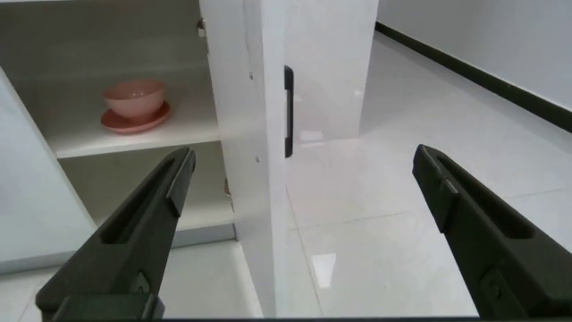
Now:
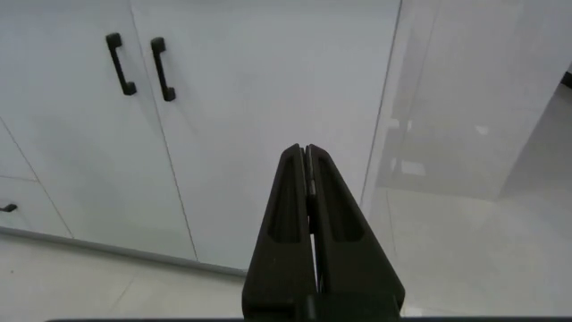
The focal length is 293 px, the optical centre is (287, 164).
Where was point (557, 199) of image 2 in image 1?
[405, 127]
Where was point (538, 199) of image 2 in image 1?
[393, 131]
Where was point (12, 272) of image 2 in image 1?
out of view
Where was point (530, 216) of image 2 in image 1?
[388, 144]
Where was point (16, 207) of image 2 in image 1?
out of view
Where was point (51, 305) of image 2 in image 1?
out of view
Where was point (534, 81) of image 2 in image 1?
[367, 37]
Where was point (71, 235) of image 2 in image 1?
out of view
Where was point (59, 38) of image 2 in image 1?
out of view
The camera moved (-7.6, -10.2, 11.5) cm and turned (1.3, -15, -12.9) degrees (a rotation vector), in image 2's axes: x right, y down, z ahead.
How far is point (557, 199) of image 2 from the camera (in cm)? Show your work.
In image 1: (405, 127)
Lens distortion: small
With the camera's turn undone = (405, 127) rotated by (-1.3, 15, 12.9) degrees = (512, 169)
Disparity in x = 512 - 557 = -45 px
Pixels from centre = 512 - 287 = 225 px
Depth = (focal length · move right - pixels from centre · move ahead) / disparity = (293 · (-7.6) - 225 · 11.5) / (-45) = (-2226.8 - 2587.5) / (-45) = -4814.3 / (-45) = 107.0 cm
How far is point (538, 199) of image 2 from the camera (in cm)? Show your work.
In image 1: (393, 131)
Lens distortion: small
With the camera's turn undone = (393, 131) rotated by (-1.3, 15, 12.9) degrees = (495, 171)
Disparity in x = 495 - 538 = -43 px
Pixels from centre = 495 - 287 = 208 px
Depth = (focal length · move right - pixels from centre · move ahead) / disparity = (293 · (-7.6) - 208 · 11.5) / (-43) = (-2226.8 - 2392) / (-43) = -4618.8 / (-43) = 107.4 cm
